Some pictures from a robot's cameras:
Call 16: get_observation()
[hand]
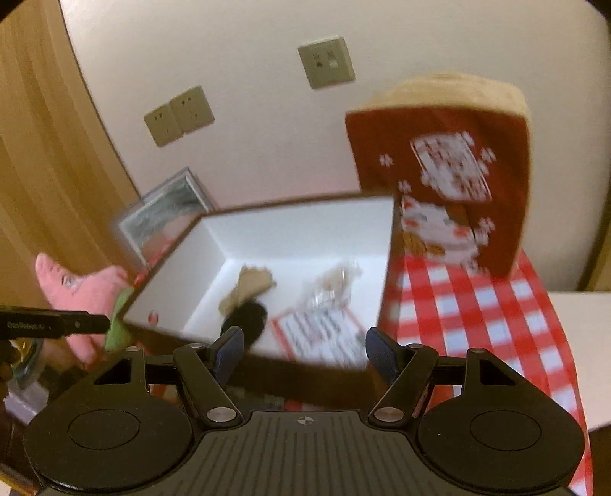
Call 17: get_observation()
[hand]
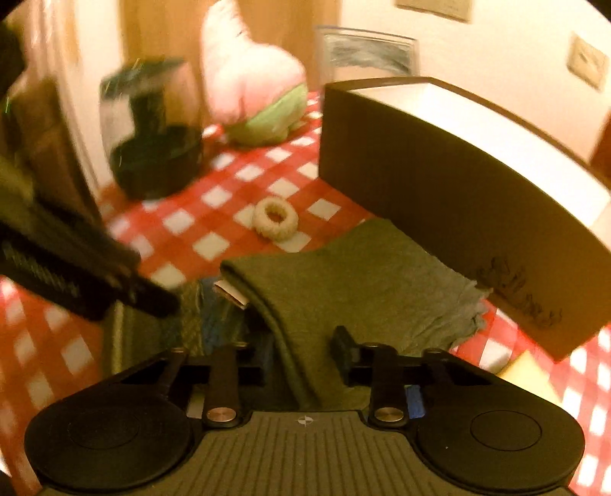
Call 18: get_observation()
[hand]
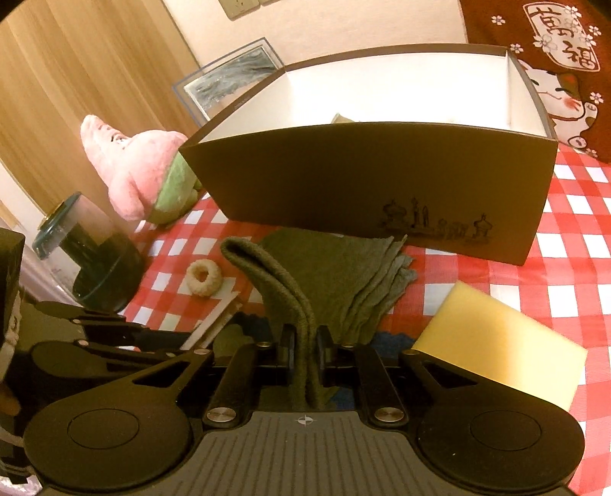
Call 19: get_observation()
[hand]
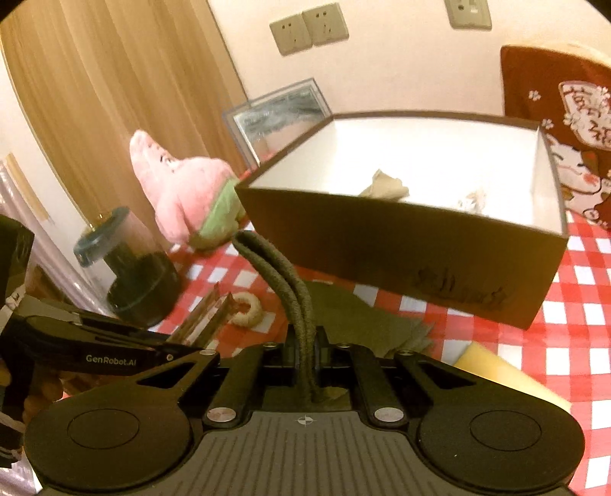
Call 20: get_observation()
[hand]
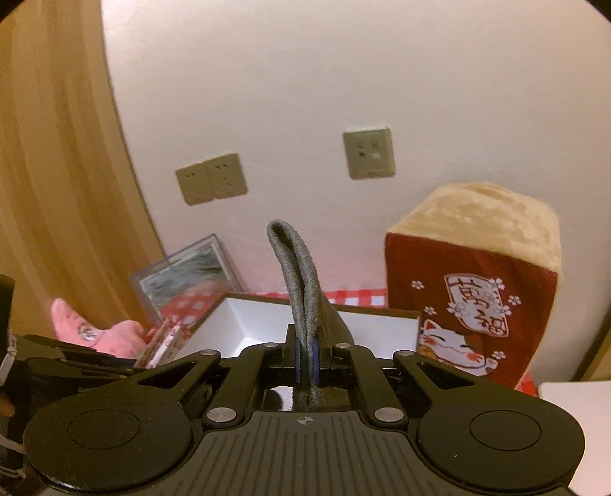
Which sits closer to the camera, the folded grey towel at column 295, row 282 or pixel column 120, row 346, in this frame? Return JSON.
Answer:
{"value": "folded grey towel at column 295, row 282"}
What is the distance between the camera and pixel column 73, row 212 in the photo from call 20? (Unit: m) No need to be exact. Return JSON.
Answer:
{"value_m": 0.45}
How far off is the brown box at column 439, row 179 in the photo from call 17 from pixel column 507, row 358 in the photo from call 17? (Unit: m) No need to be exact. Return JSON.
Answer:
{"value_m": 0.16}
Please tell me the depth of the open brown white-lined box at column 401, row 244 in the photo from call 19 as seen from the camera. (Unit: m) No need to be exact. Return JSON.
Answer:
{"value_m": 0.24}
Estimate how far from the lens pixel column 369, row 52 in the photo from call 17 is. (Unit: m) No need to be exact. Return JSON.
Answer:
{"value_m": 0.42}
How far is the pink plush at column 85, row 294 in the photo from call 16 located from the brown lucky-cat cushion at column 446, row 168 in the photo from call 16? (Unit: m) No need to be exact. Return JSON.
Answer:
{"value_m": 0.57}
